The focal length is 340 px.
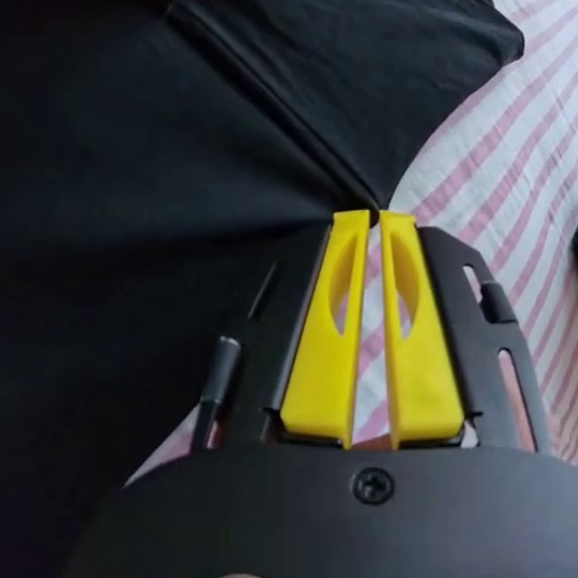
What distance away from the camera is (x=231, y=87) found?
0.406ft

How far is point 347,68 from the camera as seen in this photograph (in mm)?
136

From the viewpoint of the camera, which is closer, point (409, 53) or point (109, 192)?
point (109, 192)

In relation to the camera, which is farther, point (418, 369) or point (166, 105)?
point (166, 105)

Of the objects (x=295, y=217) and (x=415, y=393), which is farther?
(x=295, y=217)

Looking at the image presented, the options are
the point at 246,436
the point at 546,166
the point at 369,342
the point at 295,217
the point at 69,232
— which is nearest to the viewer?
the point at 246,436

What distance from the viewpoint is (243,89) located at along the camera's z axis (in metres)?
0.125

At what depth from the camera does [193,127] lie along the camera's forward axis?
0.399 feet

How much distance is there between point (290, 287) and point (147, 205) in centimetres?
6.7

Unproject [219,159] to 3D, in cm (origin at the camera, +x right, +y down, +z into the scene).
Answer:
(-2.8, -4.7, 12.5)

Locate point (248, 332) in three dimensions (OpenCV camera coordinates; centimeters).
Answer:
(-0.9, 1.0, 8.2)

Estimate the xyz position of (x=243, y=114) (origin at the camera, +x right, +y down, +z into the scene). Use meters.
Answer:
(-0.021, -0.068, 0.127)

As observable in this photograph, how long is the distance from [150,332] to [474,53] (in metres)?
0.227

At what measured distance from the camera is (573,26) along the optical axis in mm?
217

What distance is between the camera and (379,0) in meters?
0.137

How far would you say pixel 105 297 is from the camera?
120mm

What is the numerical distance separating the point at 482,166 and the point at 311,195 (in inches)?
4.67

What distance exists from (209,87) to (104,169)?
51 mm

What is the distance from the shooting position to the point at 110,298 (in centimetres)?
12.0

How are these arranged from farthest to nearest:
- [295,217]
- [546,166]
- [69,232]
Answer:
1. [546,166]
2. [295,217]
3. [69,232]

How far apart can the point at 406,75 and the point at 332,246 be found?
11.4cm

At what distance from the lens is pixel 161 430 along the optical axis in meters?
0.130
